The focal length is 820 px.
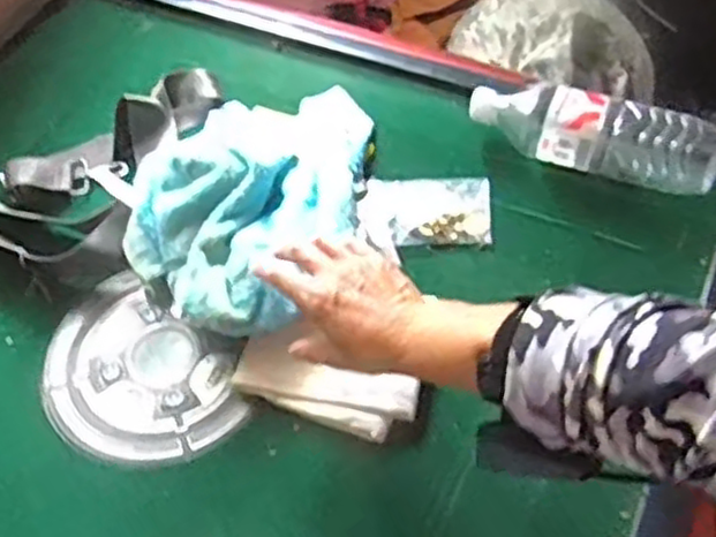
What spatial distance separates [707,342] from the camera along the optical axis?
1.199ft

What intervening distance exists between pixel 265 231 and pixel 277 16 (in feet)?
1.281

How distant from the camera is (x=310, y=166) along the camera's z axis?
0.732 metres

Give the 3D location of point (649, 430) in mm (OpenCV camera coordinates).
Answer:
(138, 77, 389)

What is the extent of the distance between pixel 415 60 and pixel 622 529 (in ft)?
1.729

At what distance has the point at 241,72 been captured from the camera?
35.17 inches

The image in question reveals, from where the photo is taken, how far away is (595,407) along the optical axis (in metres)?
0.410

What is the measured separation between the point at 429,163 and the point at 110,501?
417mm

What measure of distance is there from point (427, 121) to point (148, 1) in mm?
394

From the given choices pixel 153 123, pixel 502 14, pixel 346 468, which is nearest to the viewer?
pixel 346 468

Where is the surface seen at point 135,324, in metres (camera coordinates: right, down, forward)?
(-0.190, 0.048, 0.704)

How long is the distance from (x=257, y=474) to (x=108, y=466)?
116mm

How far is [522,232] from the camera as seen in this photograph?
0.734m

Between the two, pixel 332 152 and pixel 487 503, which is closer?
pixel 487 503

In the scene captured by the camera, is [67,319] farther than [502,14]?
No

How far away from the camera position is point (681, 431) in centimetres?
38.1

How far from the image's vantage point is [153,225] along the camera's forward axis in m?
0.707

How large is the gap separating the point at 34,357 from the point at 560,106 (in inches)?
19.89

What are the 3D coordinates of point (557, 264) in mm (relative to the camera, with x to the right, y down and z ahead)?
(174, -4, 715)

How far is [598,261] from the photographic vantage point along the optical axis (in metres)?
0.716

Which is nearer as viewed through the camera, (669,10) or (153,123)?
(153,123)

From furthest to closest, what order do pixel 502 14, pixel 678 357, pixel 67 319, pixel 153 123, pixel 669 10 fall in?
pixel 669 10 → pixel 502 14 → pixel 153 123 → pixel 67 319 → pixel 678 357

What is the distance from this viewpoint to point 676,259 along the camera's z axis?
0.708 metres
